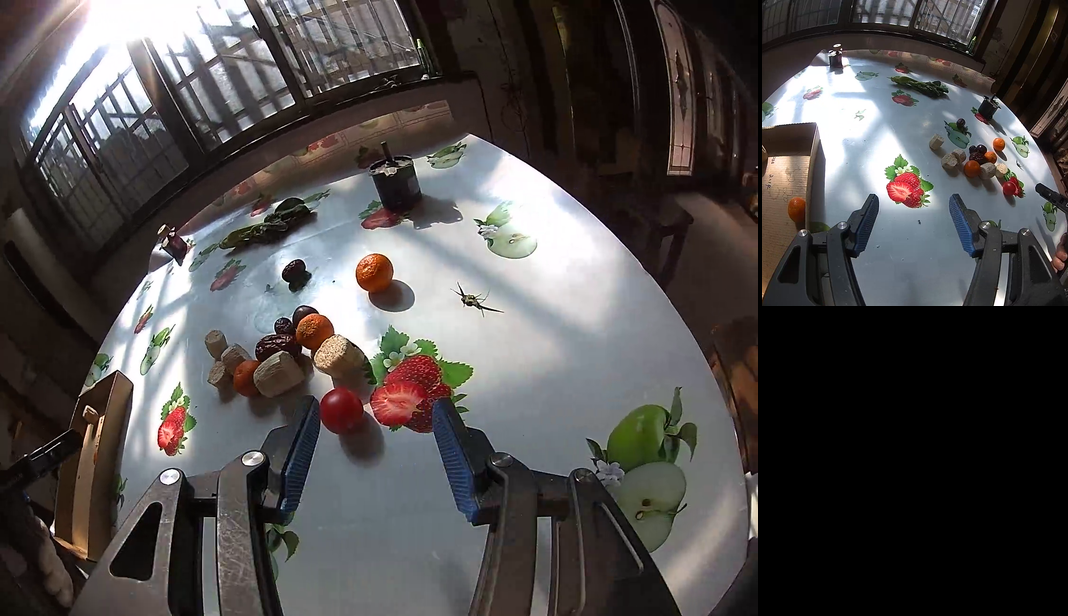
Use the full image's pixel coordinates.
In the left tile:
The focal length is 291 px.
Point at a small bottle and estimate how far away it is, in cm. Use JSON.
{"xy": [172, 243], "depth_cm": 60.3}
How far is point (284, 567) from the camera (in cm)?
13.6
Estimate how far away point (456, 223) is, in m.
0.301
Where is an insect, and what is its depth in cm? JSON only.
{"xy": [469, 299], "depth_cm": 22.5}
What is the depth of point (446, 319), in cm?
22.2
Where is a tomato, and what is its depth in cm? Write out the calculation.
Position in the image: (341, 410)
Opposite edges: (330, 390), (351, 431)
Apparent span = sqrt((351 - 330)^2 + (431 - 390)^2) = 46 px
Actual span ≈ 2.9 cm
Depth = focal length * actual span / apparent span = 291 * 2.9 / 46 = 18.3 cm
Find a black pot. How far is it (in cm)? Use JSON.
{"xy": [396, 182], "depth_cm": 33.0}
